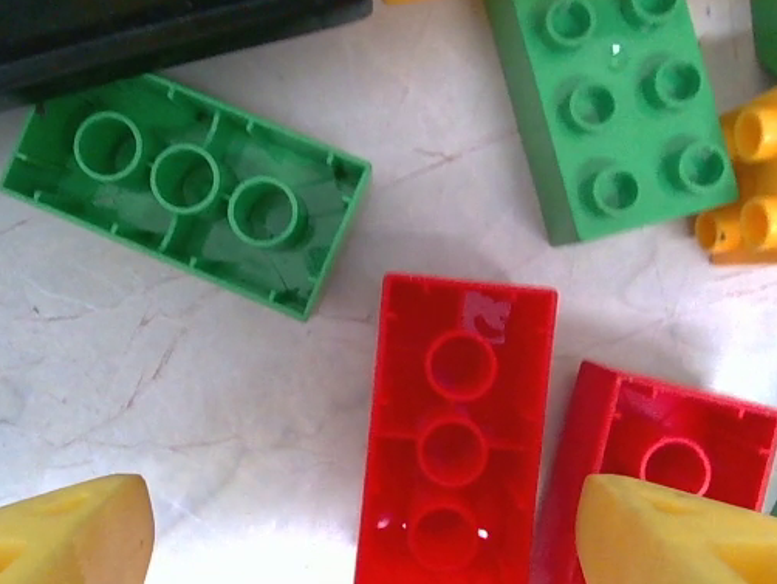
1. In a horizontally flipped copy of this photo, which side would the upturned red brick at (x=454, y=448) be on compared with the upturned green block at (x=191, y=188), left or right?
left
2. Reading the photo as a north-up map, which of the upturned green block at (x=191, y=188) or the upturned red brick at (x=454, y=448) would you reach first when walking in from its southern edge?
the upturned red brick
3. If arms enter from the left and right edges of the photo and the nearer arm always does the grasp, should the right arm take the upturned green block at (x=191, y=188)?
no
